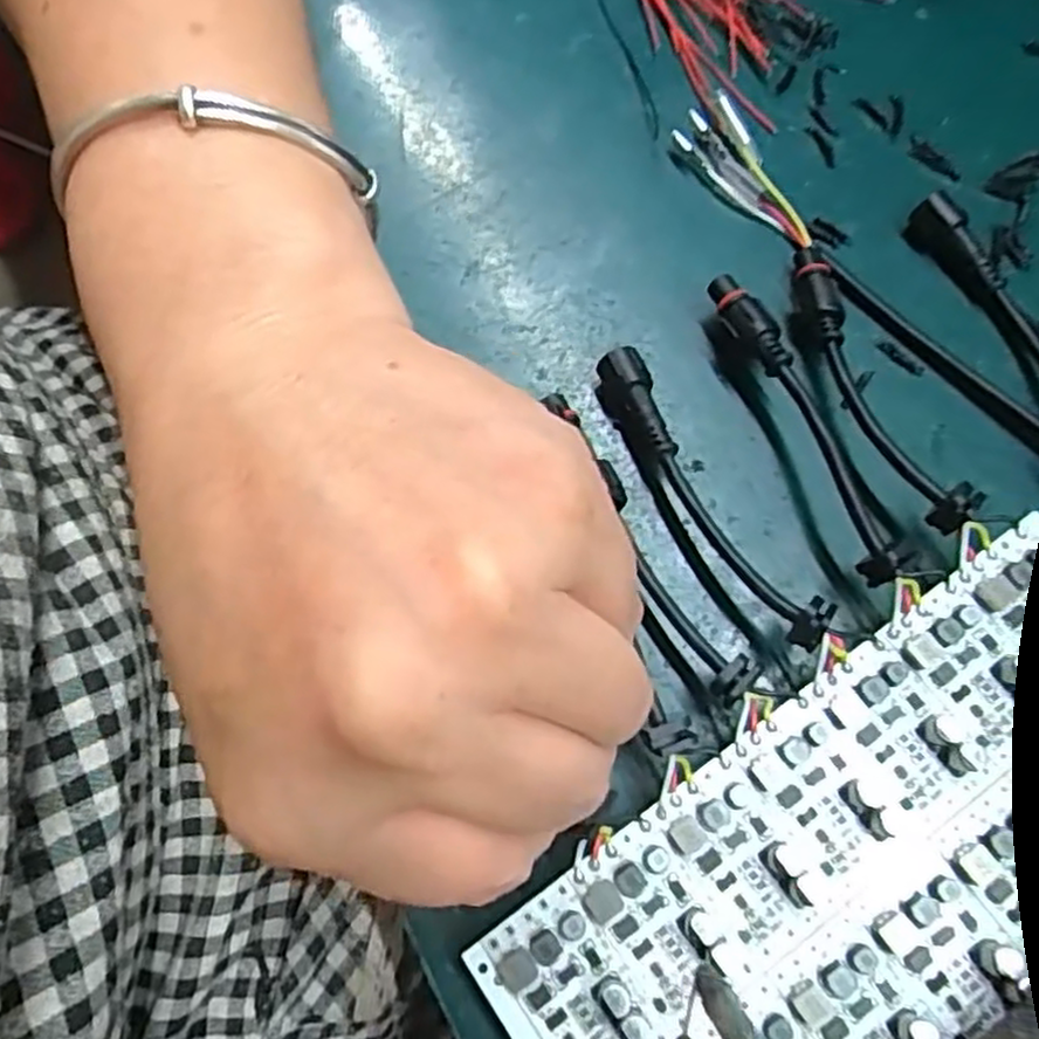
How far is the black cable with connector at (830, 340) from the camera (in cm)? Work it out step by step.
Endpoints: (793, 256), (970, 521)
Actual span: about 8.5 cm
Span in pixels = sqrt((970 - 793)^2 + (521 - 256)^2) = 319 px
Focal length: about 830 px
Depth = focal length * actual span / span in pixels = 830 * 8.5 / 319 = 22.1 cm
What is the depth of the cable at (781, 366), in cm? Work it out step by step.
Endpoints: (717, 275), (894, 579)
Actual span: about 9.3 cm
Span in pixels = sqrt((894 - 717)^2 + (579 - 275)^2) = 352 px
Depth = focal length * actual span / span in pixels = 830 * 9.3 / 352 = 21.9 cm
